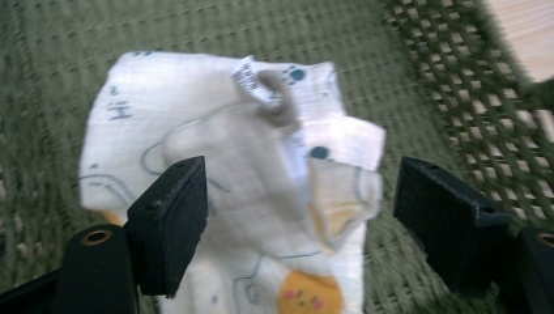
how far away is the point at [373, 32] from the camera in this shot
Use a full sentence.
Looking through the camera, the point at [373, 32] is about 22.1 cm away.
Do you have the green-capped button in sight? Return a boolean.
false
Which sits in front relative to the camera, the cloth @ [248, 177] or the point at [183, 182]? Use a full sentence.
Weighing the cloth @ [248, 177] against the point at [183, 182] for camera distance, the nearer is the point at [183, 182].
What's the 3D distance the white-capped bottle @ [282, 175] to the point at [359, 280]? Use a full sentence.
I can't see the white-capped bottle here.
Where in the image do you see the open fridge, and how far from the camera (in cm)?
The camera can't see the open fridge from here.
